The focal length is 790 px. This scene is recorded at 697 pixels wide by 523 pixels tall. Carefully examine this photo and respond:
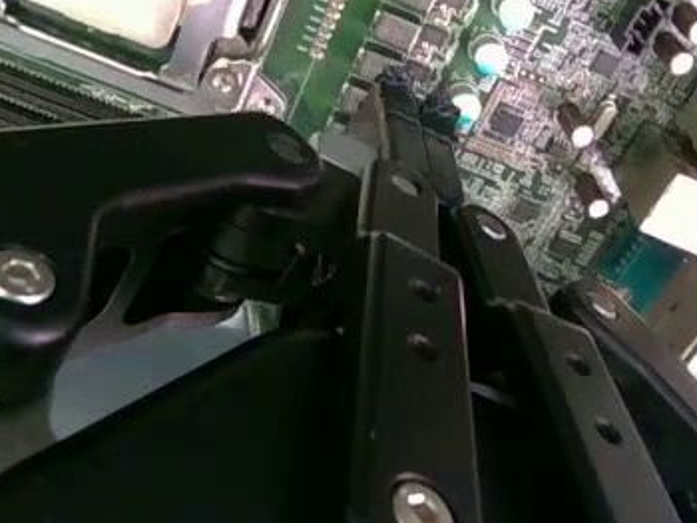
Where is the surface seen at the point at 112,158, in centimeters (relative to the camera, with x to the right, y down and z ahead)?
(-2.7, -1.2, 9.1)

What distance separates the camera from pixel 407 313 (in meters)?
0.087

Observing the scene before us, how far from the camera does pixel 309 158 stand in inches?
4.45

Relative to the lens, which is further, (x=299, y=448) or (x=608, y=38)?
(x=608, y=38)

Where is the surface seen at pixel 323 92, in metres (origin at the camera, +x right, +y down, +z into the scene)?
(-0.006, -0.043, 0.199)

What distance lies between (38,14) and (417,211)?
122mm

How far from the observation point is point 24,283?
7.0cm

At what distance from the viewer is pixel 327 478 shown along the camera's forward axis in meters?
0.070

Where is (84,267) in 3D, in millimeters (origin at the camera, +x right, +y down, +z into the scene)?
(-25, 1, 76)

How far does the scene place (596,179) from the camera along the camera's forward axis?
8.23 inches

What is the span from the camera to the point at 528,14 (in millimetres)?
177

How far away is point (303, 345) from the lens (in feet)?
0.284

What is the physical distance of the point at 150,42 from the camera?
0.185 metres

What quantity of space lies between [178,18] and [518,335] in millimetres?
123

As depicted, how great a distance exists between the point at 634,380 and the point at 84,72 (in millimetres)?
152

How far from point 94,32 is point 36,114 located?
32 mm

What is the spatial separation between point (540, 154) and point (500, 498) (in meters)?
0.141

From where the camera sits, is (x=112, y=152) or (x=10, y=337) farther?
(x=112, y=152)

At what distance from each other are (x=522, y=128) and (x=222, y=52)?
7.9 cm

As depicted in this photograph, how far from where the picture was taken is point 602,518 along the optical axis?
2.88 inches

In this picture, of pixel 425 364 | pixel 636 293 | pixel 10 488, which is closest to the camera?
pixel 10 488

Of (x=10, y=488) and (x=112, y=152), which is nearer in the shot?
(x=10, y=488)

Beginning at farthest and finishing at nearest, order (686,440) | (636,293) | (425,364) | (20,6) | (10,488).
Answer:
1. (636,293)
2. (20,6)
3. (686,440)
4. (425,364)
5. (10,488)
